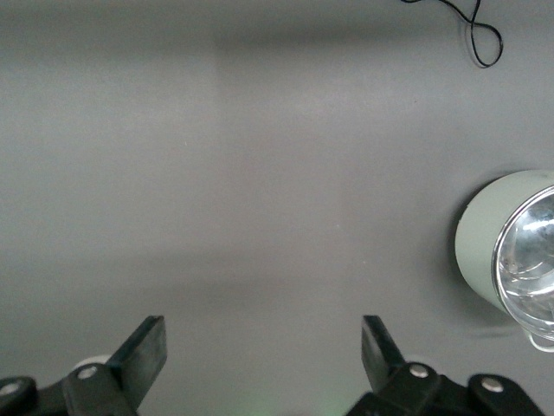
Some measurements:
What's the distance to the spot at [63, 321] from the camera position, in inches? Round it. Digits only.
26
What's the distance to the spot at [228, 174] from the camera position, in inches? Round it. Digits only.
23
What's the distance to the spot at [247, 43] from the camera position, in inches? Round it. Digits only.
22
What's the distance to the spot at [90, 394] from the camera position, in inches? Round it. Digits only.
4
What's the distance to the spot at [338, 62] from the camera position, in inches? Round it. Digits only.
22
What's the distance to the spot at [523, 358] from the camera position, in inches? Round it. Digits only.
25
Is the camera more than 10 inches away from the spot at [194, 86]? Reply YES or NO.
YES
